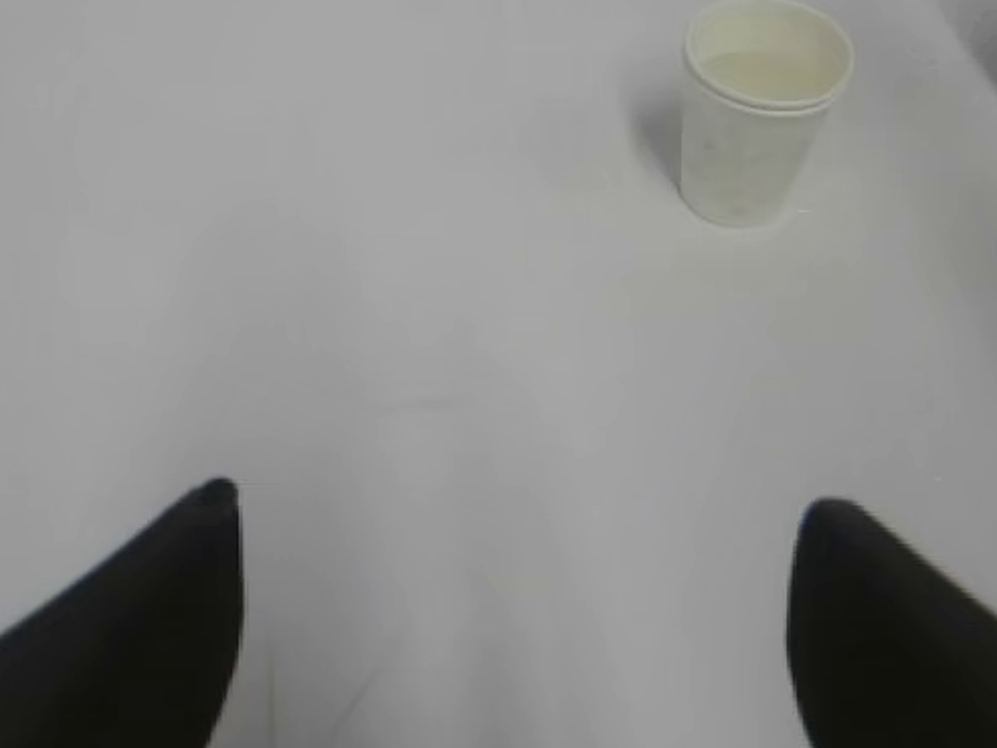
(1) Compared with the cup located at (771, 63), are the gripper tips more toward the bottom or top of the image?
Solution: Bottom
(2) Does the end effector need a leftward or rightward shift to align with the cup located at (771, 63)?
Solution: Right
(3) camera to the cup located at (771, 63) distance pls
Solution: 43.8 centimetres
